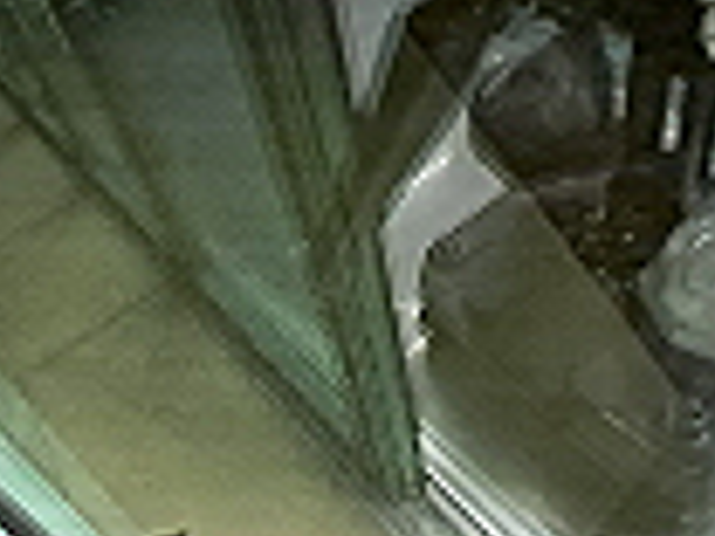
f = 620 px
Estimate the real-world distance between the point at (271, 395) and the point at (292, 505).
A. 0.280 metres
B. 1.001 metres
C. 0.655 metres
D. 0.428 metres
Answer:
A
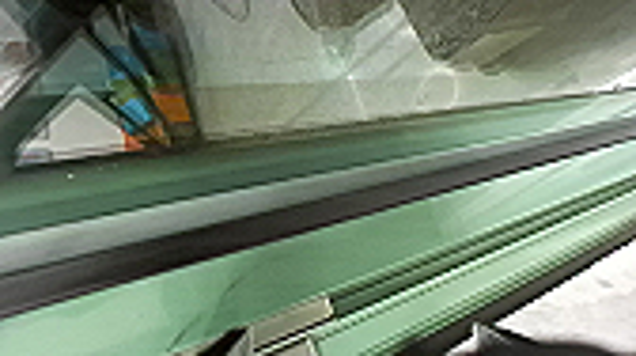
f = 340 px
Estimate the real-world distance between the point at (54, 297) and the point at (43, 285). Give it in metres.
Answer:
0.009 metres.
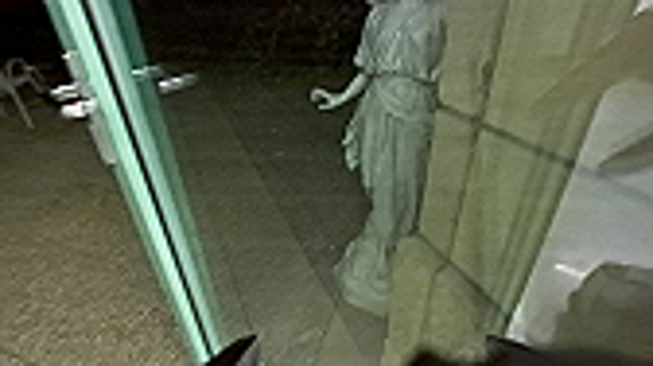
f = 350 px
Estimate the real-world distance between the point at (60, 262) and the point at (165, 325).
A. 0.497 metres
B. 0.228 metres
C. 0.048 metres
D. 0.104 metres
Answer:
A
